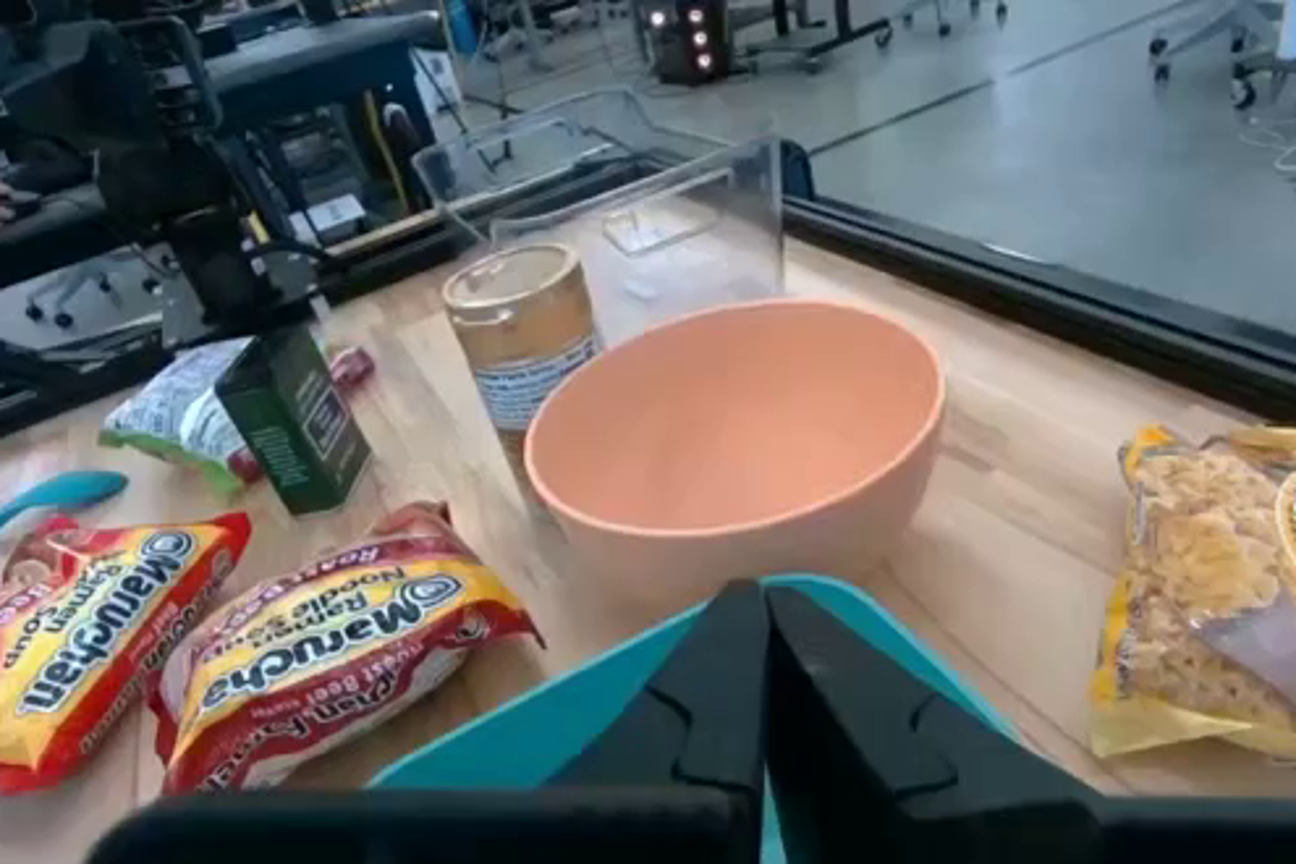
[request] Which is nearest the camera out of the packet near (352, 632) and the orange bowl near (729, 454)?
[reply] The packet
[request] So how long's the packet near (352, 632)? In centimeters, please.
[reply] Approx. 12.7 cm
